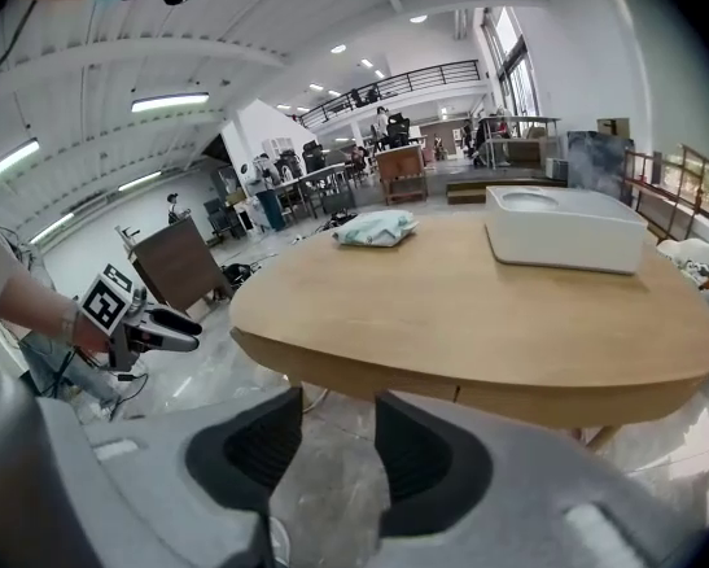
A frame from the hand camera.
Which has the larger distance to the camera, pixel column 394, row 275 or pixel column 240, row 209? pixel column 240, row 209
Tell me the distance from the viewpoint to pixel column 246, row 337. 30.1 cm
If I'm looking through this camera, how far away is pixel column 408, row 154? 236.6 cm
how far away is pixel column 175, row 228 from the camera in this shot 101.3 cm
